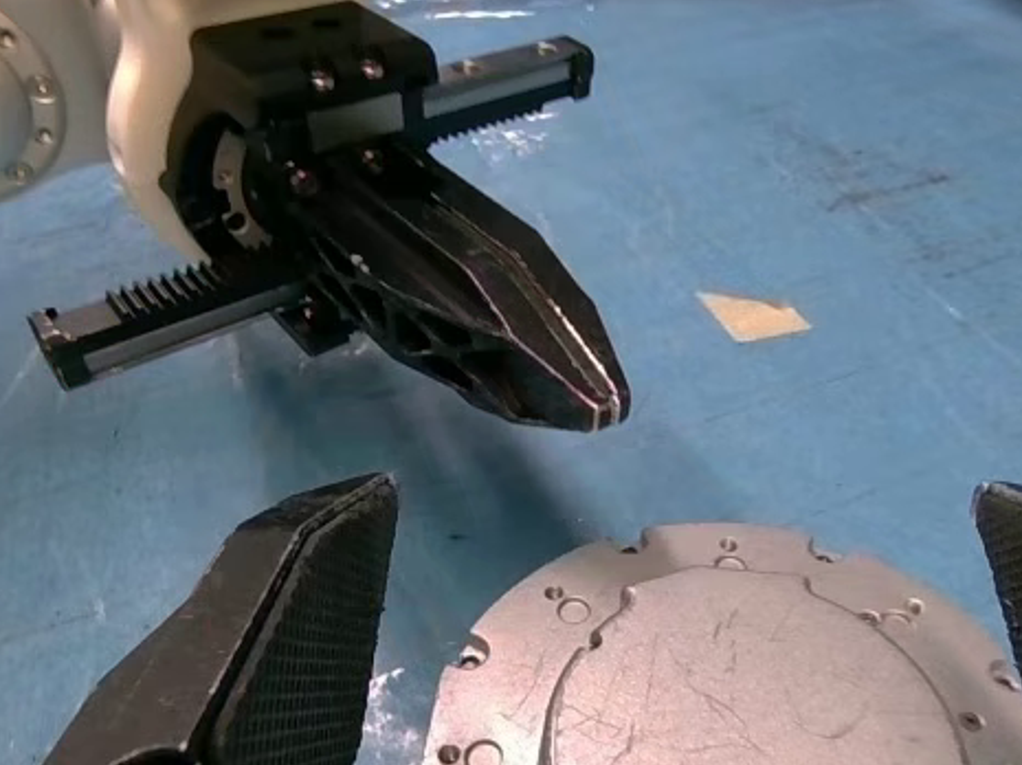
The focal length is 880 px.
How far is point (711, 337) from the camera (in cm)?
26.5
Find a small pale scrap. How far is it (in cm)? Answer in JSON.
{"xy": [754, 315], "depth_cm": 27.3}
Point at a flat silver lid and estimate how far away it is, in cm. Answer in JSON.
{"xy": [763, 733], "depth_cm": 10.6}
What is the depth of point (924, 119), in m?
0.385
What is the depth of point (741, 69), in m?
0.431
